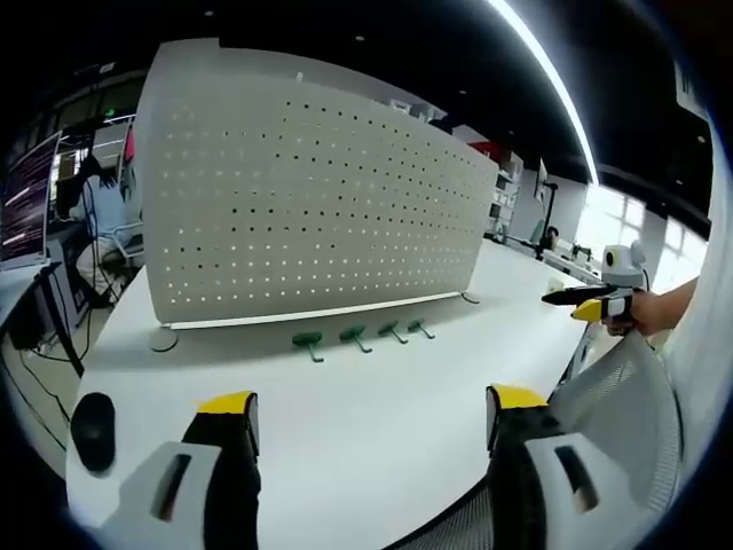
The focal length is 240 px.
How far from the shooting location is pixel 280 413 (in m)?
0.222

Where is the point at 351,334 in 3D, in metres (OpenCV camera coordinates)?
(-0.030, 0.084, 0.374)

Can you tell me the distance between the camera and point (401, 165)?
0.379 metres

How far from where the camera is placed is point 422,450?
0.206 metres

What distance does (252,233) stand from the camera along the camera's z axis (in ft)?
0.995

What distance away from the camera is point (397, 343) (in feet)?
1.273

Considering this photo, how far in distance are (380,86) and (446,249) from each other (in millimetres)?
3224

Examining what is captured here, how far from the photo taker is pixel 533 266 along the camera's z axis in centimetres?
136.0

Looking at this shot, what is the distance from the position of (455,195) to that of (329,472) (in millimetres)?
522

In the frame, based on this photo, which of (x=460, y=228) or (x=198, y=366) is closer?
(x=198, y=366)

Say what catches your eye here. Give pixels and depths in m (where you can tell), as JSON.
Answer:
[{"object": "tall white perforated mounting plate", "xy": [310, 206], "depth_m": 0.333}, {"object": "black mouse", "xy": [91, 430]}, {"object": "white table", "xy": [367, 389], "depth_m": 0.284}]

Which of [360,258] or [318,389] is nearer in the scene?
[318,389]

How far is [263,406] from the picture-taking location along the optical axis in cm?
22.5

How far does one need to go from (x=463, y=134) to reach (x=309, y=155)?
4.527 metres

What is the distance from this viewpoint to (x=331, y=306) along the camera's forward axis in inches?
16.89

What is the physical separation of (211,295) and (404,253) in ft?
1.155

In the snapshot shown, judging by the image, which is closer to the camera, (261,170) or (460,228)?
(261,170)

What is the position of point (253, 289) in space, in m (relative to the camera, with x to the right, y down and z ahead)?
(-0.177, 0.013, 0.338)
